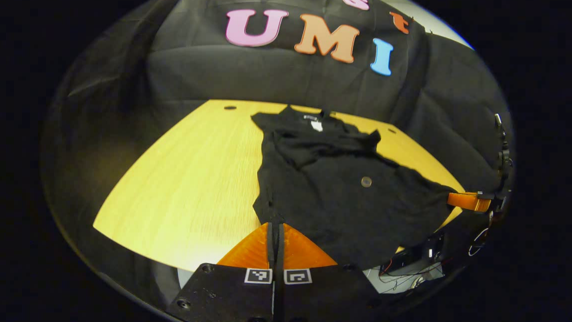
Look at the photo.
- Camera-to-yellow wooden table at x=183, y=176 range? A rough figure will do.
- 234 mm
- At which pixel can you see the black garment, and how far away, in millimetres?
- x=337, y=191, 253 mm
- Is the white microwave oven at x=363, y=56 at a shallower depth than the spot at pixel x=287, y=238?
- not in this picture
- Is it more than 400 mm from the camera to the spot at pixel x=229, y=170?
- no
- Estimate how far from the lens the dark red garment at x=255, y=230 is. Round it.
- not in view
